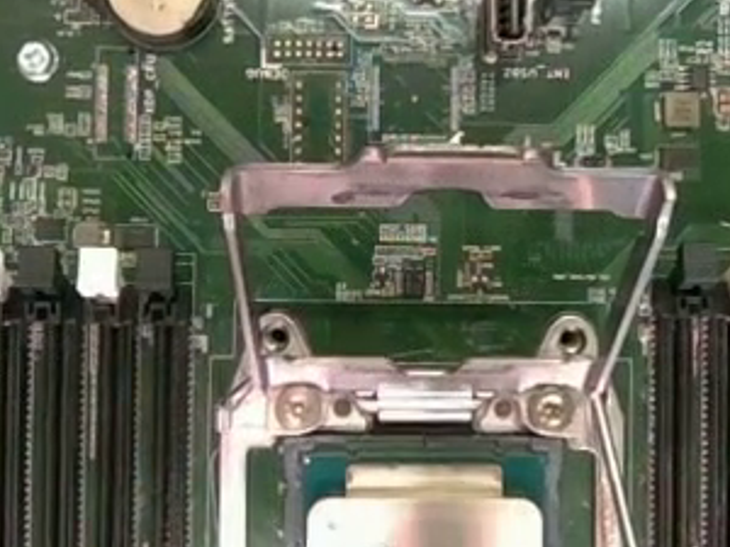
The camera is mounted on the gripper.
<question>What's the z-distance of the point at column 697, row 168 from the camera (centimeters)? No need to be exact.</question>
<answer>Depth: 18 centimeters.</answer>
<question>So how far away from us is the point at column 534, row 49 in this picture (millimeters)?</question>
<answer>Its depth is about 184 millimeters.</answer>
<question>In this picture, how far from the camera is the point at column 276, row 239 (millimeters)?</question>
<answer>Roughly 185 millimeters from the viewpoint.</answer>
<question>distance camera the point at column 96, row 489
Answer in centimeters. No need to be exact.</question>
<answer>It's about 18 centimeters away.</answer>
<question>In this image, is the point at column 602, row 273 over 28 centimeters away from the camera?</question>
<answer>No.</answer>
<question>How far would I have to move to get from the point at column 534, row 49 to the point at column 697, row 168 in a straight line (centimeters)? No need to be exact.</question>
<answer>Approximately 4 centimeters.</answer>
